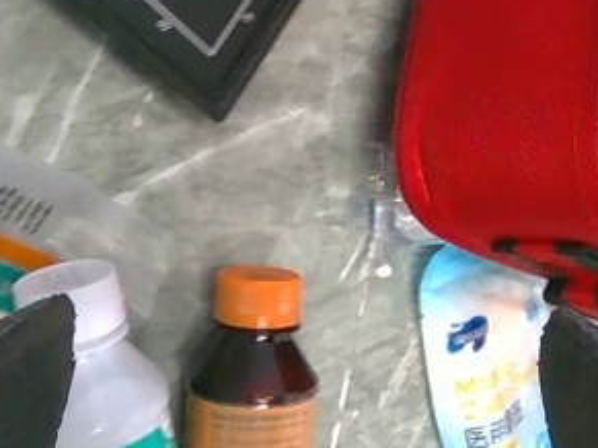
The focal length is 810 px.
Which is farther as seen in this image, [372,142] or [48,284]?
[372,142]

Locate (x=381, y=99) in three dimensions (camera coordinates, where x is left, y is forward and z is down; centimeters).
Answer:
(-3.3, 32.1, -5.0)

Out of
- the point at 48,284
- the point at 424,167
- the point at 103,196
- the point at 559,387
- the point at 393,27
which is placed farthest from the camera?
the point at 393,27

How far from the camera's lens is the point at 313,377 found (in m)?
0.28

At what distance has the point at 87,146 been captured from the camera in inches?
10.06

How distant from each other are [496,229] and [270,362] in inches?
3.51

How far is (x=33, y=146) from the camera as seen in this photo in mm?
245

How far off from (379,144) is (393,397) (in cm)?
11.1

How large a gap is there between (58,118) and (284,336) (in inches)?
3.96

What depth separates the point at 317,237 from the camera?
313 mm

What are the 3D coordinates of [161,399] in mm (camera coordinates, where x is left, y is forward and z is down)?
(40, 240, 52)

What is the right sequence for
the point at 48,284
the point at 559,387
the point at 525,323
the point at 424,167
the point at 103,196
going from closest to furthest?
the point at 559,387 → the point at 48,284 → the point at 103,196 → the point at 424,167 → the point at 525,323

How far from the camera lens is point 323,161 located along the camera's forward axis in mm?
309

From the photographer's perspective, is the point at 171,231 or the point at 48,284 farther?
the point at 171,231

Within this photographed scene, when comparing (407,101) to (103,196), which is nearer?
(103,196)

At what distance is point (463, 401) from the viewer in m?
0.36

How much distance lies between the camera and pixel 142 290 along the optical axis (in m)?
0.27

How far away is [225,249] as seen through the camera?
290 mm

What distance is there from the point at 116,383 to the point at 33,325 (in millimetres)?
104

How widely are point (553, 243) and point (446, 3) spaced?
0.09m

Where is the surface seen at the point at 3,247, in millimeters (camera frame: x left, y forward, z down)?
(87, 241, 7)

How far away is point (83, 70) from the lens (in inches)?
9.88

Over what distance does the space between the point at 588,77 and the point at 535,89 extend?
1.9cm
